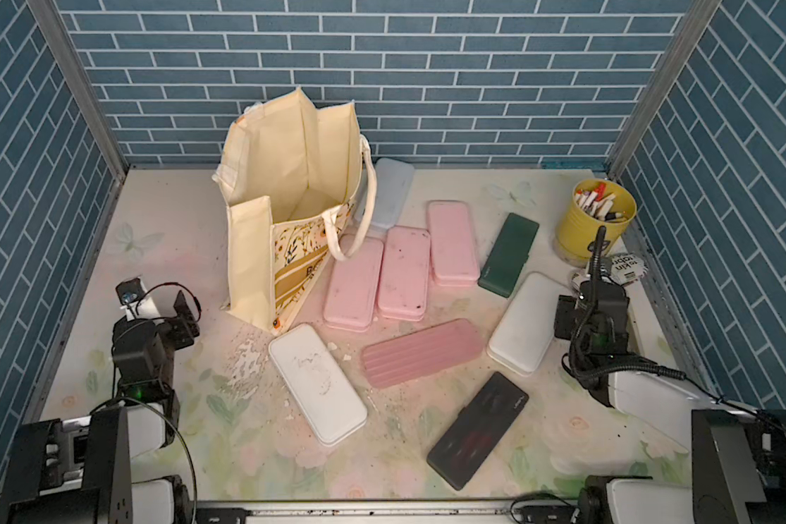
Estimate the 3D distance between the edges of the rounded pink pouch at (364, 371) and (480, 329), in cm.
22.9
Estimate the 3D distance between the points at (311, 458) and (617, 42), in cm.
95.6
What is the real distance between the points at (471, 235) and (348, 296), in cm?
29.9
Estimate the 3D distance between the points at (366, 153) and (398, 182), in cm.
30.5
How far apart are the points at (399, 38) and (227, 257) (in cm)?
53.7
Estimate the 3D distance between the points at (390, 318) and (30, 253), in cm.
66.2
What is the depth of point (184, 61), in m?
1.051
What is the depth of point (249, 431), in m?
0.851
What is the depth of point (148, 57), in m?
1.043
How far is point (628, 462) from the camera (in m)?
0.826
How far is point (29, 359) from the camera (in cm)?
92.7
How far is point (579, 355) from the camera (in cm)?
71.2
